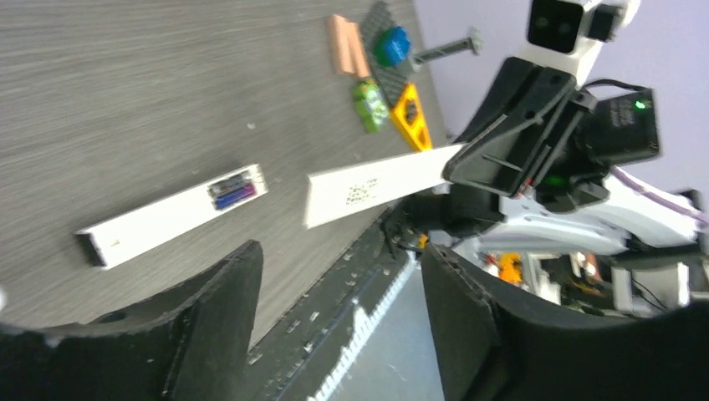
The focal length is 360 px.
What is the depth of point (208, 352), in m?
0.08
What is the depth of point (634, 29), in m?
0.60
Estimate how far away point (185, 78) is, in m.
0.31
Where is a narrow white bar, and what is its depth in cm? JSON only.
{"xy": [129, 234], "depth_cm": 24.5}
